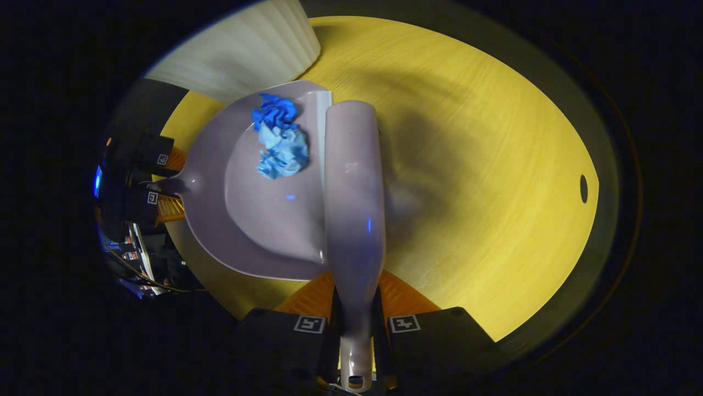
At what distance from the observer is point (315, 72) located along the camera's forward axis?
0.185 m

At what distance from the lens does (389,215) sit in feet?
0.560

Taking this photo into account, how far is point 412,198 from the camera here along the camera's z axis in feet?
0.552

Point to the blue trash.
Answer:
(280, 144)

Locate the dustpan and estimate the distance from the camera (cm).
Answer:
(247, 209), 19.0 cm

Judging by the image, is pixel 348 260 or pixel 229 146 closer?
pixel 348 260

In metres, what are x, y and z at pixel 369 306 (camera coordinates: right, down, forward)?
(0.012, 0.079, 0.099)

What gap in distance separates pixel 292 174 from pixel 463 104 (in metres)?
0.235

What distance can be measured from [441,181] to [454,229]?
0.199 feet

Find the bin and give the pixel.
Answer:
(241, 53)

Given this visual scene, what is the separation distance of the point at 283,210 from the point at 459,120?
0.239m

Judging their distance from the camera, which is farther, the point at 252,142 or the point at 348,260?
the point at 252,142

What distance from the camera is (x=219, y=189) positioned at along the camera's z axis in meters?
0.189

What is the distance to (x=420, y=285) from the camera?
167 millimetres

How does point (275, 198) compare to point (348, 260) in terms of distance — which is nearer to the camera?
point (348, 260)

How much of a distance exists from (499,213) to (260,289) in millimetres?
333

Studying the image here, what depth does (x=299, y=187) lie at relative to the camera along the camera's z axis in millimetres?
180

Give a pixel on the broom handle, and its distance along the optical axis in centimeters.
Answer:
[353, 220], 10.3 centimeters

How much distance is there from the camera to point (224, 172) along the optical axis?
7.61 inches

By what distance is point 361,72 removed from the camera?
17.6cm

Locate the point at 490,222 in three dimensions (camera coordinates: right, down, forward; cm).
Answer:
(16.2, 2.7, 15.8)
